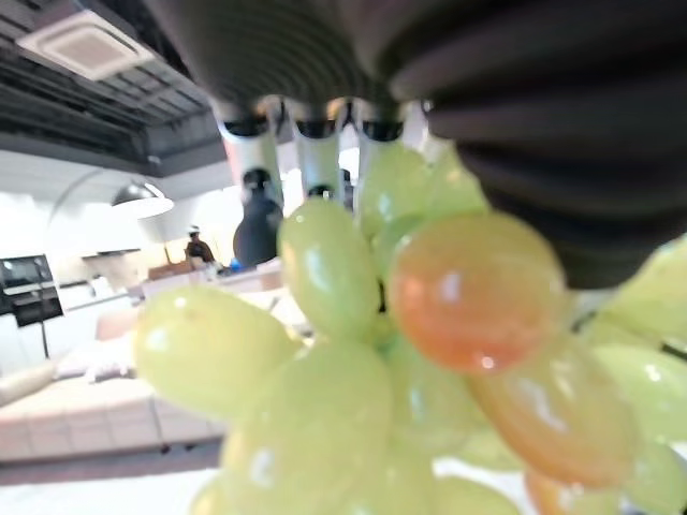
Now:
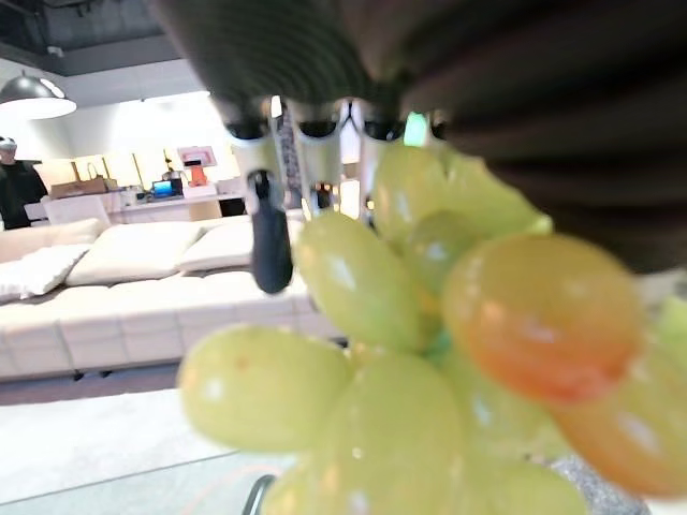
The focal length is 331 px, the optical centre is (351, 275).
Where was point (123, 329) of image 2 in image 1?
hidden
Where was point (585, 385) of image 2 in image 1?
on the gripper
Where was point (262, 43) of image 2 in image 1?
on the gripper
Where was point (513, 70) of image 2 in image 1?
on the gripper
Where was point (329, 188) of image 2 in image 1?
on the gripper
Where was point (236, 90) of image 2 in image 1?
on the gripper
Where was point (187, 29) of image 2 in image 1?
on the gripper
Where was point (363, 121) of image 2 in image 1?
on the gripper
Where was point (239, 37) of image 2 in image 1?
on the gripper
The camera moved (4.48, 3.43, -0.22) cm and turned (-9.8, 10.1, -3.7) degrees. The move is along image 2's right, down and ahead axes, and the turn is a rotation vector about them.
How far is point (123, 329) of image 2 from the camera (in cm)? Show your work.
Same point in image 1: hidden, so can't triangulate
Estimated depth ≈ 153.9 cm
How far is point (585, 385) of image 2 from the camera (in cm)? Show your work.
Same point in image 1: it moves with the camera, so can't triangulate
Estimated depth ≈ 4.3 cm
